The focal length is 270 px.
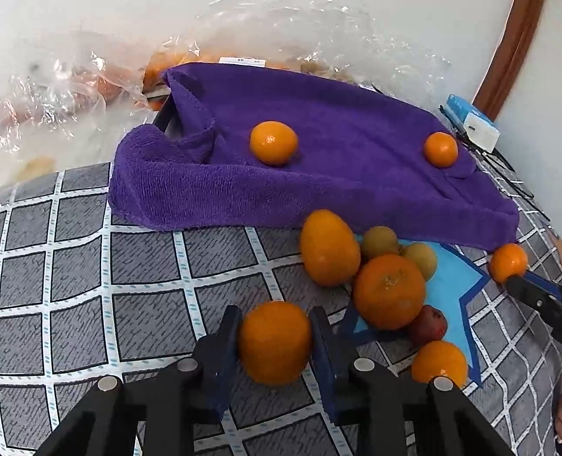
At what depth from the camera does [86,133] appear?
0.585 feet

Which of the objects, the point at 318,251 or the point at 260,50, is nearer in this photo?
the point at 318,251

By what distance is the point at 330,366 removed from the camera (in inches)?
2.99

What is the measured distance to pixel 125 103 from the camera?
0.184 m

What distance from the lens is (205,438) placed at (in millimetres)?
83

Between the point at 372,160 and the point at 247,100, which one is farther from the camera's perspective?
the point at 247,100

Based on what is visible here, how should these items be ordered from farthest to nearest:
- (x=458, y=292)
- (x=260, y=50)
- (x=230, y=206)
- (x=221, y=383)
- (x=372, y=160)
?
(x=260, y=50) > (x=372, y=160) > (x=458, y=292) > (x=230, y=206) > (x=221, y=383)

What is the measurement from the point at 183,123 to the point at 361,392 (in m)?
0.203

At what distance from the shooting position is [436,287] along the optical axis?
0.165 meters

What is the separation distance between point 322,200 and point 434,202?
8.5cm

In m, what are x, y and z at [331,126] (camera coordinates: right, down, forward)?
(0.053, -0.106, 0.264)

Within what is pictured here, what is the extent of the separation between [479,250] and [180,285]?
0.827 feet

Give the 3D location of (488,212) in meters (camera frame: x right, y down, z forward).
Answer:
(0.177, -0.017, 0.180)

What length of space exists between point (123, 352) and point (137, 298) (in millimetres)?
29

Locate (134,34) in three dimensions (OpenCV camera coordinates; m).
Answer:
(-0.209, -0.288, 0.273)

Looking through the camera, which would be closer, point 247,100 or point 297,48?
point 247,100

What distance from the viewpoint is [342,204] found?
0.153m

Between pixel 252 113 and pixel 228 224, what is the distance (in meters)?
0.146

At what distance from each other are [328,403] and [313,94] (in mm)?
305

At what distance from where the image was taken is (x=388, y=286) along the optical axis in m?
0.123

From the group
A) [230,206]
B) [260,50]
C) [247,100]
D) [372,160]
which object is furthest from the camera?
[260,50]

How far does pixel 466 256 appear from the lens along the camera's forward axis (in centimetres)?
19.3

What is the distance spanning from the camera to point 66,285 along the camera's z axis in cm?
10.9
